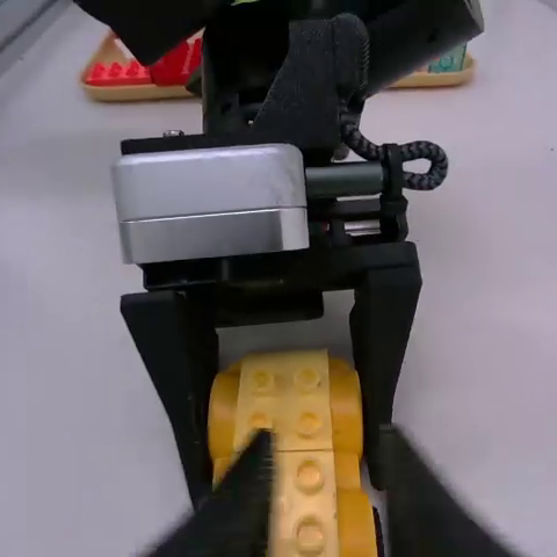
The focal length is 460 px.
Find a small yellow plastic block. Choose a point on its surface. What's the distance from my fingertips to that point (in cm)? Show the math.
Where the fingertips would meet: at (328, 450), depth ≈ 9.5 cm
Small yellow plastic block: at (283, 388), depth ≈ 15.8 cm
Forward = object depth − fingertip depth = 15.8 − 9.5 = 6.3 cm
Right of the fingertips ≈ -1.5 cm
Down from the fingertips ≈ 0.1 cm
Distance = √(forward² + right² + down²) = √(6.3² + (-1.5)² + 0.1²) = 6.5 cm
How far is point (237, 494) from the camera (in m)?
0.065
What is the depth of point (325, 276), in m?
0.158
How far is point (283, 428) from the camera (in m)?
0.148
